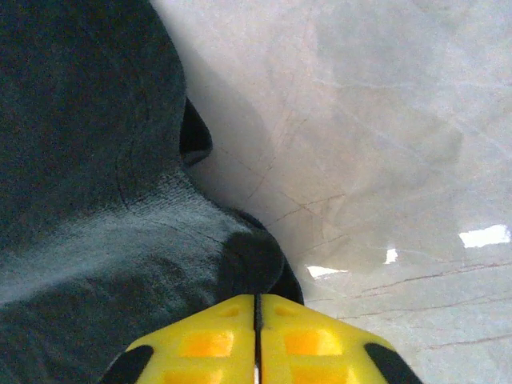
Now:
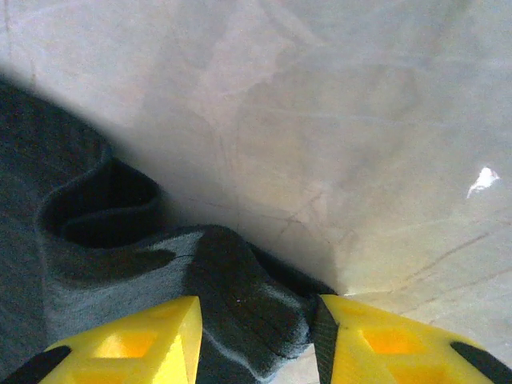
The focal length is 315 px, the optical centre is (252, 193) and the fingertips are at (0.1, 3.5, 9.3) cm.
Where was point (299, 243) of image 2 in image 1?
[297, 228]
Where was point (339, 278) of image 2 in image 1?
[311, 269]
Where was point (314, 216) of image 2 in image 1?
[325, 211]
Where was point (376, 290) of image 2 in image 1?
[335, 291]
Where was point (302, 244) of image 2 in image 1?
[300, 230]
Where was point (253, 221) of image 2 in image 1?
[270, 194]
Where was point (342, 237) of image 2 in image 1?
[336, 237]
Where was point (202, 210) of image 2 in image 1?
[229, 165]
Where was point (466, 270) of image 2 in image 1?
[411, 298]
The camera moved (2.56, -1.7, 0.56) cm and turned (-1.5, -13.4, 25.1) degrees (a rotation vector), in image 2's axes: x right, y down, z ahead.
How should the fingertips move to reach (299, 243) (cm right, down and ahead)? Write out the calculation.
In image 1: (297, 228)
Lens distortion: small
With the camera's turn undone = (297, 228) rotated by (1.5, 13.4, -25.1) degrees = (384, 181)
Parallax in x = 384 - 299 = 85 px
Pixels from centre = 384 - 252 = 132 px
Depth = (focal length * move right - pixels from centre * move ahead) / parallax = (315 * 2.56 - 132 * 0.56) / 85 = (806.4 - 73.92) / 85 = 732.48 / 85 = 8.6 cm
Right of the camera = (x - centre x) * depth / focal length = (299 - 252) * 8.6 / 315 = 1.3 cm
Down from the camera = (y - centre y) * depth / focal length = (243 - 193) * 8.6 / 315 = 1.4 cm
From the fingertips = (right, down, depth) - fingertips = (1.3, 1.4, 8.6) - (0.1, 3.5, 9.3) = (1.2, -2.1, -0.7) cm
Between the fingers? no
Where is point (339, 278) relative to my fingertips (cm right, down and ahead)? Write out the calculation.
In image 1: (311, 269)
Lens distortion: small
With the camera's turn undone = (311, 269) rotated by (1.5, 13.4, -25.1) degrees = (418, 215)
Parallax in x = 418 - 339 = 79 px
Pixels from centre = 418 - 252 = 166 px
Depth = (focal length * move right - pixels from centre * move ahead) / parallax = (315 * 2.56 - 166 * 0.56) / 79 = (806.4 - 92.96) / 79 = 713.44 / 79 = 9.0 cm
Right of the camera = (x - centre x) * depth / focal length = (339 - 252) * 9.0 / 315 = 2.5 cm
Down from the camera = (y - centre y) * depth / focal length = (278 - 193) * 9.0 / 315 = 2.4 cm
From the fingertips = (right, down, depth) - fingertips = (2.5, 2.4, 9.0) - (0.1, 3.5, 9.3) = (2.4, -1.1, -0.3) cm
Between the fingers? maybe
